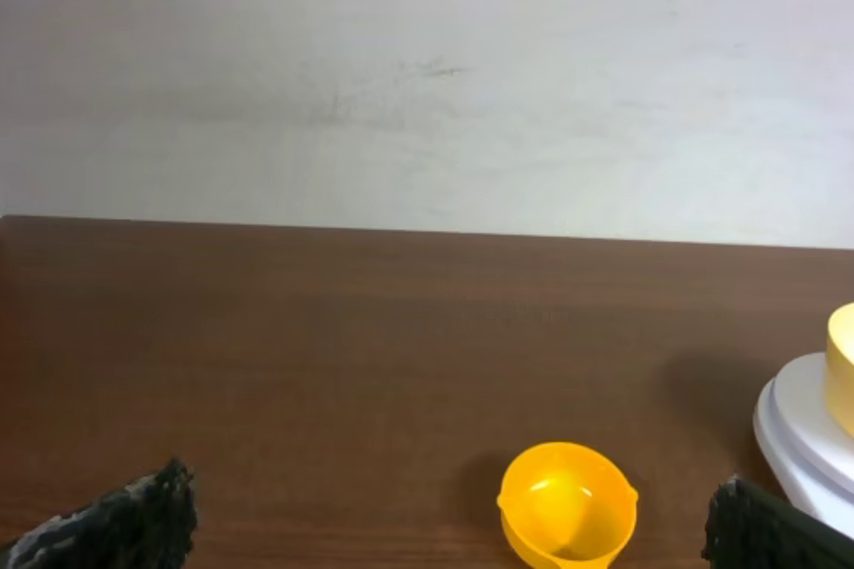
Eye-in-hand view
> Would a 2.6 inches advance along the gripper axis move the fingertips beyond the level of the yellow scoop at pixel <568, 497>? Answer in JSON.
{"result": false}
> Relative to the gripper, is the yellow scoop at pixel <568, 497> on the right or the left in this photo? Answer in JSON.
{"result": "right"}
